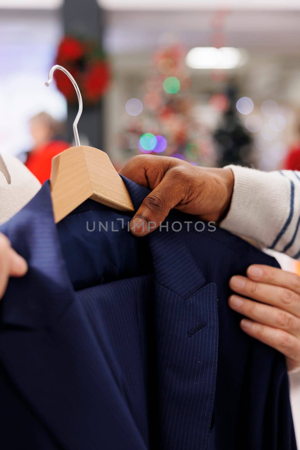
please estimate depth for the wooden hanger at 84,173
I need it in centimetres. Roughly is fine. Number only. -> 54
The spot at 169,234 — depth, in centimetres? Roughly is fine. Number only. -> 59
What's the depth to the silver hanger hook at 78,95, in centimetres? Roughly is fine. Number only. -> 58
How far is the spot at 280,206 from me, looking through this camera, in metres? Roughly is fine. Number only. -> 0.65
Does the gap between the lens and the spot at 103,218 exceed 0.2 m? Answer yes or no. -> yes
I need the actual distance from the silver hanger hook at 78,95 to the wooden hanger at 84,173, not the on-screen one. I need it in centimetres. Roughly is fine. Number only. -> 10
